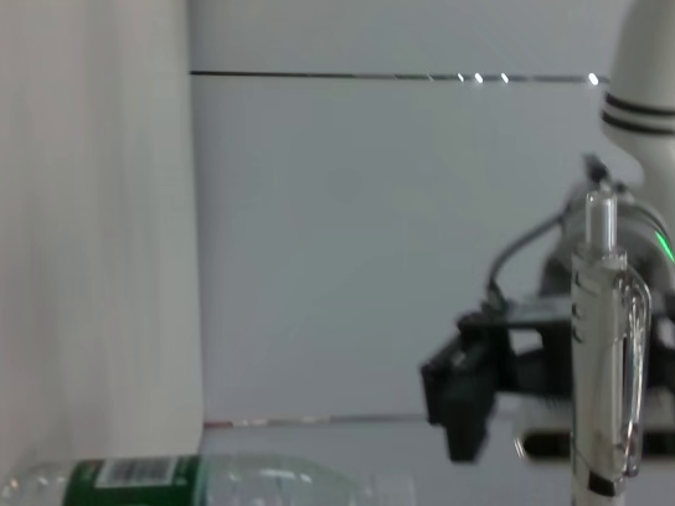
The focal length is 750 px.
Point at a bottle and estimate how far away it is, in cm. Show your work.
Pixel: (256, 480)
Edges: (8, 480), (410, 480)
Apparent span = 410 - 8 = 402 px
True span ≈ 17.3 cm
Distance = focal length · true span / apparent span = 750 · 17.3 / 402 = 32.3 cm
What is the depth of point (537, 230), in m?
0.85
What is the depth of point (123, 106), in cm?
51.0
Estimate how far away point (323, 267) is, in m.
0.84
